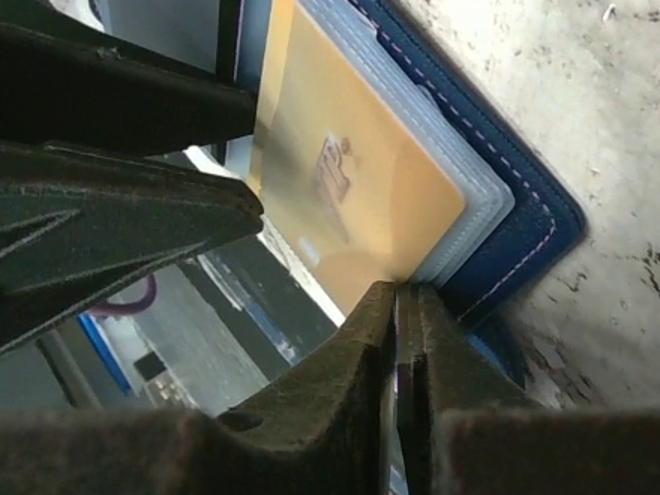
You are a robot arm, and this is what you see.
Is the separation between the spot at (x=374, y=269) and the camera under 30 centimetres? yep
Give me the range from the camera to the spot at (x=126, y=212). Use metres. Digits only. 0.141
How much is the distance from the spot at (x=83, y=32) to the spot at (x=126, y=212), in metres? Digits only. 0.046
